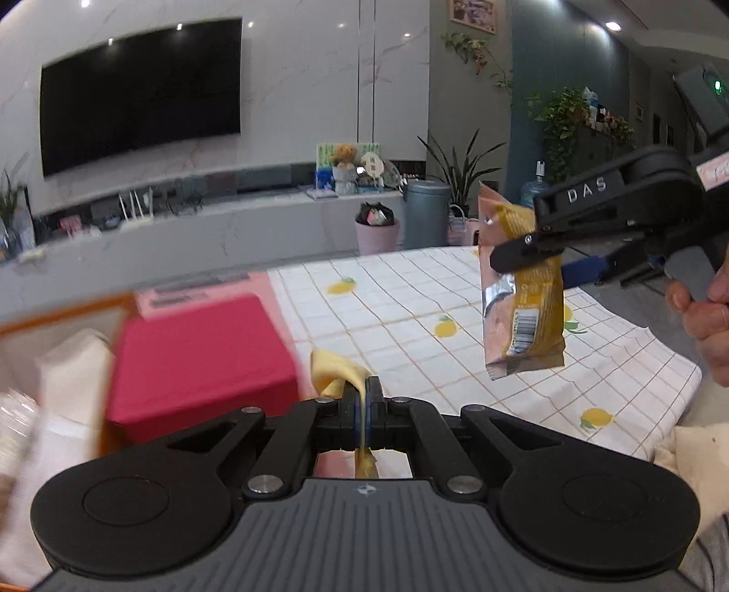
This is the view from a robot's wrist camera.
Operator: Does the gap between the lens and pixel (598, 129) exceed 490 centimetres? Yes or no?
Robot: No
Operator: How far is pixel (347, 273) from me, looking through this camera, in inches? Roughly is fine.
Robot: 23 inches
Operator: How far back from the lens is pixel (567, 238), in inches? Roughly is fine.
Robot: 6 inches
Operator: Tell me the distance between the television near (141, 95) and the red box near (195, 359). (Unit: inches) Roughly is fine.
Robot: 70 inches
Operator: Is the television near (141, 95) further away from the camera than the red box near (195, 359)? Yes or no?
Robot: Yes
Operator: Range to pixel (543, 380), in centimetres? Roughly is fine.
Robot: 35 centimetres
